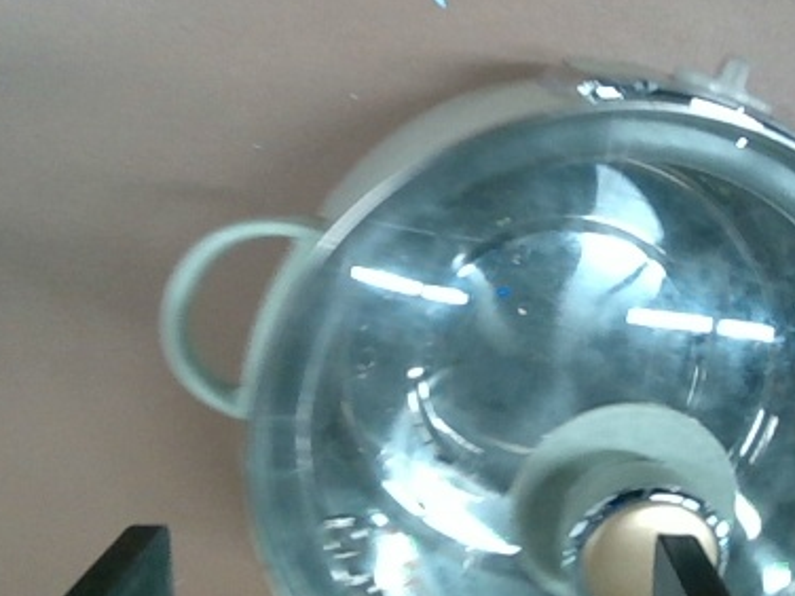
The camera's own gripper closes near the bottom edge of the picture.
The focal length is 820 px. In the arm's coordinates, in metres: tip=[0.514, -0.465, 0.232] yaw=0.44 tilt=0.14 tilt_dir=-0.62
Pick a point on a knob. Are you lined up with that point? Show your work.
Knob: at (629, 550)
Going straight down, the gripper lands at: (410, 294)
Error right in the image ≈ 0.057 m
Error up in the image ≈ -0.026 m
Image right, in the arm's axes = (cos(yaw), sin(yaw)) = (cos(0.44), sin(0.44)) = (0.905, 0.426)
Image up, in the arm's axes = (-sin(yaw), cos(yaw)) = (-0.426, 0.905)
Move = error right · image right + error up · image up = 0.057 · (0.905, 0.426) + (-0.026) · (-0.426, 0.905) = (0.063, 0.001) m
Target = tip + move = (0.514, -0.465) + (0.063, 0.001) = (0.577, -0.464) m
Length of the move = √(0.063² + 0.001²) = 0.063 m
Lined up (within 0.02 m)? 0.063 ≥ 0.02, so no
